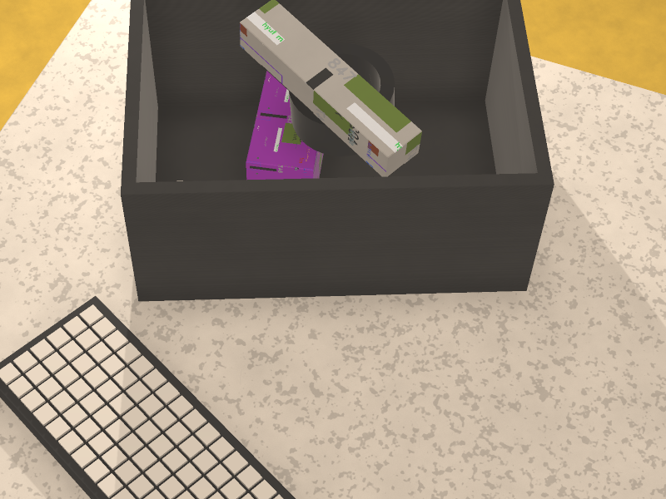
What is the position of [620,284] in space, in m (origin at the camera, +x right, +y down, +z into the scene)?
(0.285, 0.034, 1.334)

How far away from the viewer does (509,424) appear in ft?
4.067

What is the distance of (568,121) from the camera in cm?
145.5

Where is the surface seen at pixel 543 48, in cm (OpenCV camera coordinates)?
(42.1, -40.2, 269.5)

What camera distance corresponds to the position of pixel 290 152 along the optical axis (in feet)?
4.336

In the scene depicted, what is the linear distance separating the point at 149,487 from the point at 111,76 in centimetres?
50.5

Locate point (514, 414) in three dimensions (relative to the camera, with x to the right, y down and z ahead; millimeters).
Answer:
(168, 153, 1246)

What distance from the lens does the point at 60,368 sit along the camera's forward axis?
1.244 meters

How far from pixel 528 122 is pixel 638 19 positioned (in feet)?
5.321

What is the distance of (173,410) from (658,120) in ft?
2.038

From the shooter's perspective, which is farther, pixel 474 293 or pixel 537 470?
pixel 474 293

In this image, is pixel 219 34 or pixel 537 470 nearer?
pixel 537 470

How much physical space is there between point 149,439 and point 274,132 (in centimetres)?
33.3

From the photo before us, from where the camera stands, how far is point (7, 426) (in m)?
1.225

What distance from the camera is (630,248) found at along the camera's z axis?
135.9 centimetres

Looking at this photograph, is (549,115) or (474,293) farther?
(549,115)

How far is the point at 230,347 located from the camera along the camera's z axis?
1.280 m

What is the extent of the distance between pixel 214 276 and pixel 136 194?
5.66 inches

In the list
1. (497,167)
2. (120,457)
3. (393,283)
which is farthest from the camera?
(497,167)

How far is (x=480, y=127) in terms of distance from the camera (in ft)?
4.734

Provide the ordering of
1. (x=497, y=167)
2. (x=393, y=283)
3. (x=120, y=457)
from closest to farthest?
(x=120, y=457)
(x=393, y=283)
(x=497, y=167)

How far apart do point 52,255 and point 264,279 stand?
220 millimetres

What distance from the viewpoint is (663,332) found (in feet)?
4.273
